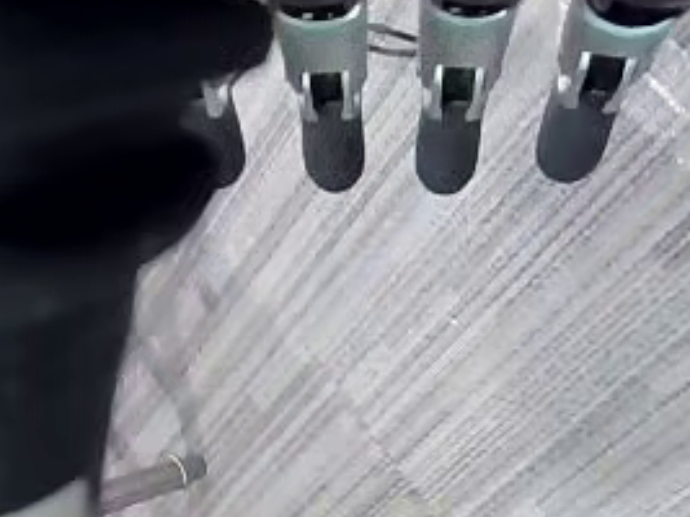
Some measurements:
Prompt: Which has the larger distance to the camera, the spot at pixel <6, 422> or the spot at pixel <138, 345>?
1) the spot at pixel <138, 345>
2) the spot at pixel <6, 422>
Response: 1

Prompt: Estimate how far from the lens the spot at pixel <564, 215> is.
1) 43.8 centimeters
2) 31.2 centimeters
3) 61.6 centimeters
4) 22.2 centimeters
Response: 3

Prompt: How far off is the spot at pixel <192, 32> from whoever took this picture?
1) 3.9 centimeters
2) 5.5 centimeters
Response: 2

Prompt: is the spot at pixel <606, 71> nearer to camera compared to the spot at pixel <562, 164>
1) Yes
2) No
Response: 1

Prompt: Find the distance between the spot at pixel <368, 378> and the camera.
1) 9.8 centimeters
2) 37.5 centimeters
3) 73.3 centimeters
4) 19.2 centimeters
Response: 3

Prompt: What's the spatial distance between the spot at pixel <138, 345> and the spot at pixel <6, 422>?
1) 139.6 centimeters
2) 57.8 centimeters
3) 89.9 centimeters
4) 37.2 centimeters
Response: 3

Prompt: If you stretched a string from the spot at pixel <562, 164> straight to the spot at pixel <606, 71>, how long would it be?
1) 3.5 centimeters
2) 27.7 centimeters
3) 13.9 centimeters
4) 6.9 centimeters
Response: 1

